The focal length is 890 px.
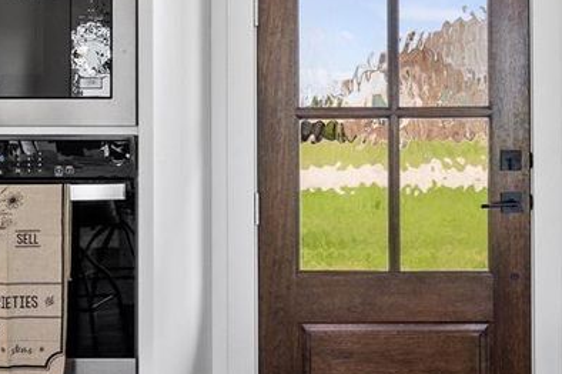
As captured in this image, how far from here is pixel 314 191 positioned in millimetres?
2913

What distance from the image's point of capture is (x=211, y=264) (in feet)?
9.60

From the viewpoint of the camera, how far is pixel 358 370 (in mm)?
2923

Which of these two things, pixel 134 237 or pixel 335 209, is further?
pixel 335 209

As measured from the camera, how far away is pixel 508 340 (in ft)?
9.35

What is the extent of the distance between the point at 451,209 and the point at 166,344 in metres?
1.02

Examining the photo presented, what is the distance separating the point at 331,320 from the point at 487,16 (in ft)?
3.62

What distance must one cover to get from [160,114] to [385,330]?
1.09 metres

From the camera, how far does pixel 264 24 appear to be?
287cm

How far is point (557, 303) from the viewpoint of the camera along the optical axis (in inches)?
110

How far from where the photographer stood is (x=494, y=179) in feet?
9.26

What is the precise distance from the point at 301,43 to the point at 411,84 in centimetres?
38

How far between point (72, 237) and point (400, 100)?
1141mm

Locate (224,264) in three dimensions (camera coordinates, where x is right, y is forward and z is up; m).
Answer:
(-0.18, 2.93, -0.25)

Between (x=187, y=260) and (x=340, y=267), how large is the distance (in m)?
0.54

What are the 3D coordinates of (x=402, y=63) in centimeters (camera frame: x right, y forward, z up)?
(39, 284, 40)

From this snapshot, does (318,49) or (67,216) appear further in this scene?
(318,49)

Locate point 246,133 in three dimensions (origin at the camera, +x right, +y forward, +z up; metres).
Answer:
(-0.11, 2.89, 0.17)

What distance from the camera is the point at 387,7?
2838 mm

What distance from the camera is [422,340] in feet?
9.47

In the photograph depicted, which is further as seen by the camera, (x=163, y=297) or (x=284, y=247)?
(x=284, y=247)
